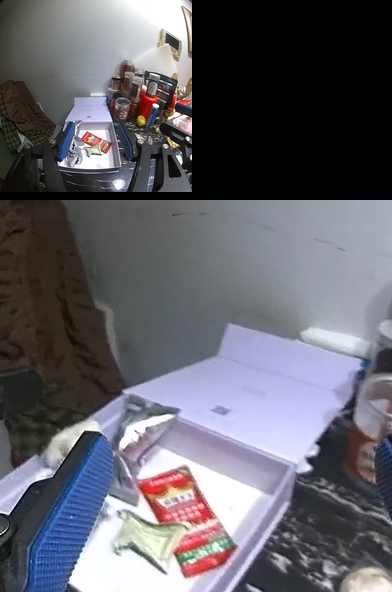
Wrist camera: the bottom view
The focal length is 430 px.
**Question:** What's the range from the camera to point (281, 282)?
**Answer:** That's 68.2 cm.

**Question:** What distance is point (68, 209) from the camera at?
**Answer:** About 100.3 cm.

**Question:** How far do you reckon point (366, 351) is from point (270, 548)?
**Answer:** approx 35.4 cm

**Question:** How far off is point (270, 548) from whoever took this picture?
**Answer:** It's about 40.1 cm away.

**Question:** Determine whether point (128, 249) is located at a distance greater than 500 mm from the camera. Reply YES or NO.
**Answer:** YES

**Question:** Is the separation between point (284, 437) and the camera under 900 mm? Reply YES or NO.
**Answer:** YES

